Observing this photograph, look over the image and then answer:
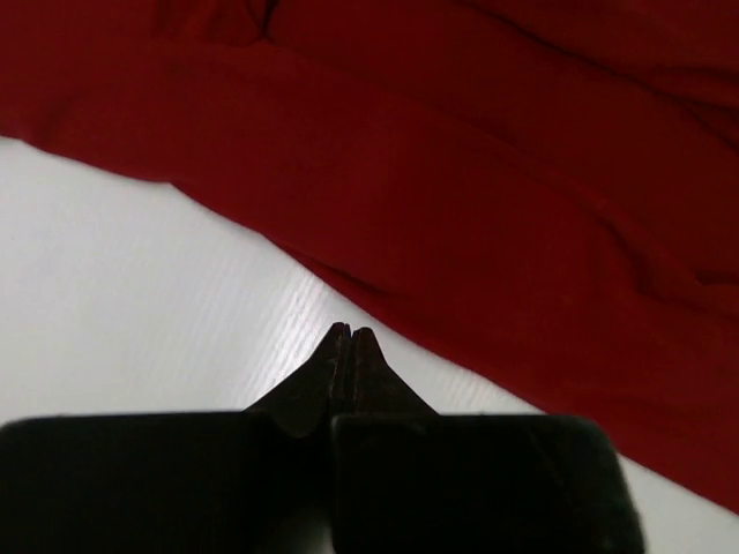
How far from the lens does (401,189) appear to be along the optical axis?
0.244 m

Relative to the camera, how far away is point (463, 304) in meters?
0.250

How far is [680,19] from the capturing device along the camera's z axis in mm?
237

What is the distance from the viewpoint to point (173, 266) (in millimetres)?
253

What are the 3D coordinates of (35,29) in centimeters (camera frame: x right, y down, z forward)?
(-17.8, -13.4, 23.6)

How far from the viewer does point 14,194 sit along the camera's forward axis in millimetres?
250

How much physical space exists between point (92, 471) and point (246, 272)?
0.749 ft

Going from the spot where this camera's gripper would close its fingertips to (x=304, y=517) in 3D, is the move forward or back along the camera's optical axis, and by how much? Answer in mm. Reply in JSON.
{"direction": "back", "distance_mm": 89}

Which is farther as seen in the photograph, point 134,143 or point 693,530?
point 693,530

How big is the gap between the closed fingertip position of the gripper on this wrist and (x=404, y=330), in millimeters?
105

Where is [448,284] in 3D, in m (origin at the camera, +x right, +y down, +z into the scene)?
(0.042, 0.001, 0.249)

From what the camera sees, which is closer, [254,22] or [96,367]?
[254,22]

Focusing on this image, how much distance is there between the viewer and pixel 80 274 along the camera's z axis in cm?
25.4

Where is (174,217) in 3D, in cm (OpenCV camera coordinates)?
(-11.0, -3.7, 25.1)

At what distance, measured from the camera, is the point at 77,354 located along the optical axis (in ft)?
0.846

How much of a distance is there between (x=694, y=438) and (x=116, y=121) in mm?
367

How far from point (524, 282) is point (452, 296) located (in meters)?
0.041

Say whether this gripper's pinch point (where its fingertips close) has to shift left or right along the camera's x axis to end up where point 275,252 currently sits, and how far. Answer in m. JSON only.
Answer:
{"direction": "left", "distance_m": 0.048}

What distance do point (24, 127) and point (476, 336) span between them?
0.892 ft

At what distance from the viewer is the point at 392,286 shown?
0.816ft

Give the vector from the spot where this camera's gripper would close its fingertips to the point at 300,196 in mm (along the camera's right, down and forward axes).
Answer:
(-33, -63, 94)

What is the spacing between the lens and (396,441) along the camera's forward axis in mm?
33

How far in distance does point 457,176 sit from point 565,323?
101 mm

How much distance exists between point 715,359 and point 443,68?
0.221 meters
